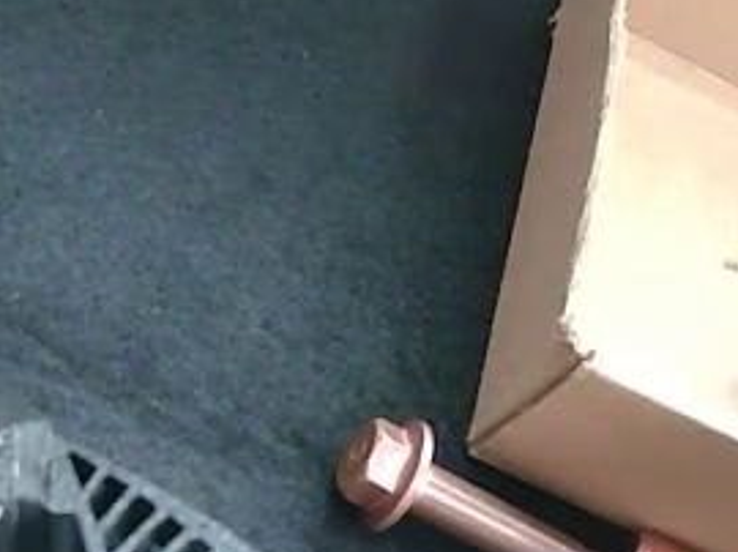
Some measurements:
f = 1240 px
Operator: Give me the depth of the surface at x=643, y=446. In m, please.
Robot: It's 0.21 m away.
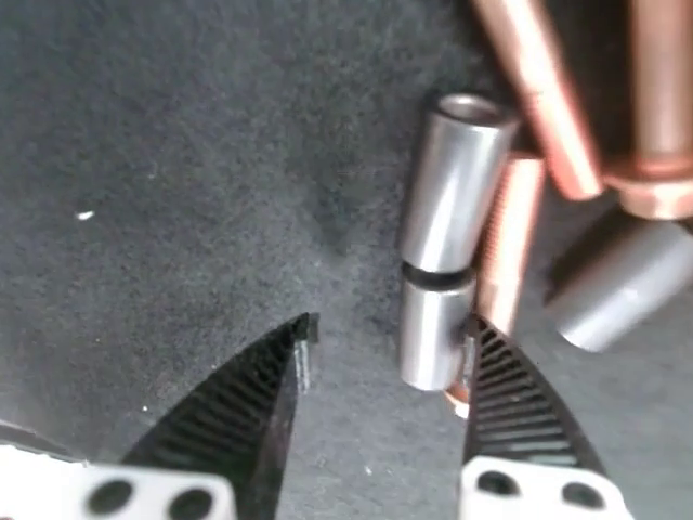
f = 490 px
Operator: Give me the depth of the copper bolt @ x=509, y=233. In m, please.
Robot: It's 0.12 m away.
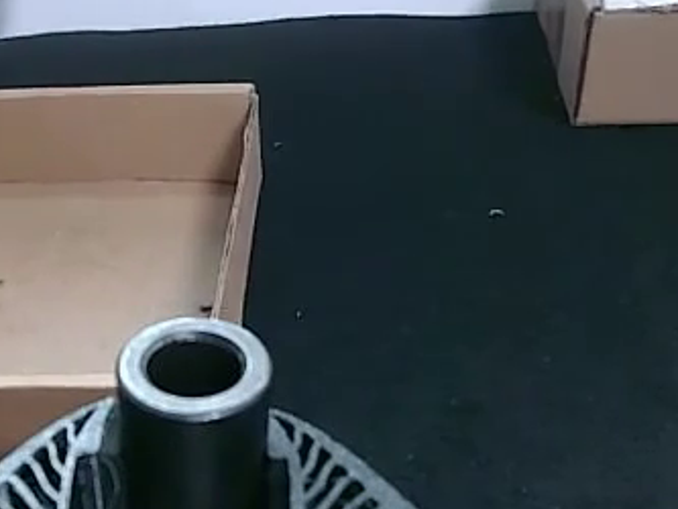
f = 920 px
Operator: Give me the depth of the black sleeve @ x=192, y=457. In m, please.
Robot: It's 0.11 m away.
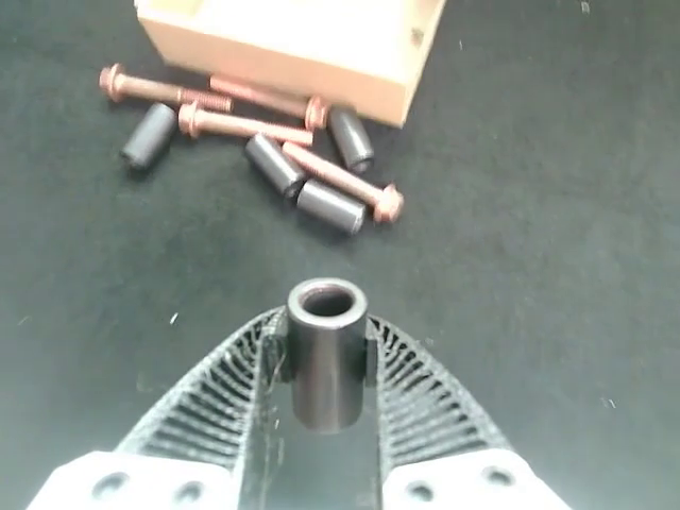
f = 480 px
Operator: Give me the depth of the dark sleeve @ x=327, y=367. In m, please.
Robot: It's 0.11 m away.
